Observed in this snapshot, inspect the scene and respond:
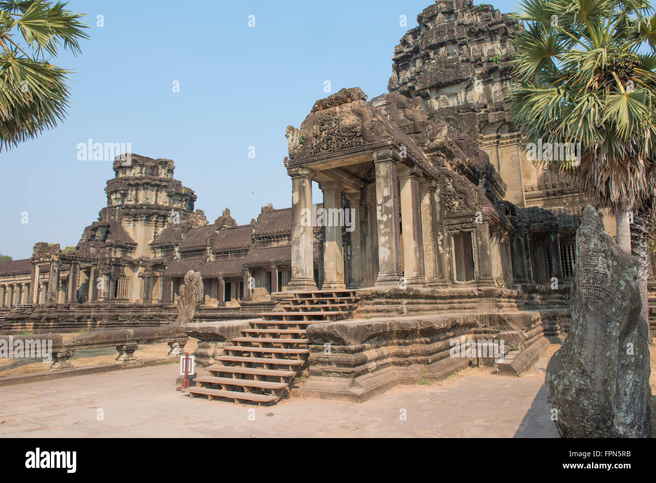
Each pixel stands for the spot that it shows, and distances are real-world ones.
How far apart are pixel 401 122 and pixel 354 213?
3287mm

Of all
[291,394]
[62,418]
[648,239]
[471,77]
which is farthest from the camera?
[471,77]

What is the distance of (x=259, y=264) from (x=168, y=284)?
11.8 m

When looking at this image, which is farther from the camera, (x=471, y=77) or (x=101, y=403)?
(x=471, y=77)

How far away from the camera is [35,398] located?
7.35 meters

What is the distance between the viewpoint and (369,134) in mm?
10703

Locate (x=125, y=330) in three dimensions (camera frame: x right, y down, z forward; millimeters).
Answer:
(-5960, 2627, 12875)

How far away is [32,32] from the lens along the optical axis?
973 cm

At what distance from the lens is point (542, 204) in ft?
68.7

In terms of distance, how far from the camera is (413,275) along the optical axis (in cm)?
1116

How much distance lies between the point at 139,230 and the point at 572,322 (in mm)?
45606

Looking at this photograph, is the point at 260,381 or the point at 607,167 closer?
the point at 260,381

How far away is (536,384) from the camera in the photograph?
7.87 metres

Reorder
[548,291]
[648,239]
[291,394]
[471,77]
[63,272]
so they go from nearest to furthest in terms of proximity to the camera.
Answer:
[291,394]
[648,239]
[548,291]
[471,77]
[63,272]

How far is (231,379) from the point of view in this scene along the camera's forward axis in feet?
23.9

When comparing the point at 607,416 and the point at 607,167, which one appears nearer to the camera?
the point at 607,416

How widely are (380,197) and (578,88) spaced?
5493 millimetres

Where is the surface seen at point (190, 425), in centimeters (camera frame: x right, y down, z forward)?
(-168, 225, 537)

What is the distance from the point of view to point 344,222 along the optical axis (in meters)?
14.1

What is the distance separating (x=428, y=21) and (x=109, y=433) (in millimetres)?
28229

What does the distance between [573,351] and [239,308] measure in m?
28.6

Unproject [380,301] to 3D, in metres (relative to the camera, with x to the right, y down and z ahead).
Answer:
(1.15, 1.31, 9.54)

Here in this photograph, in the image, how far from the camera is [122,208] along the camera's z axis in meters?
44.7
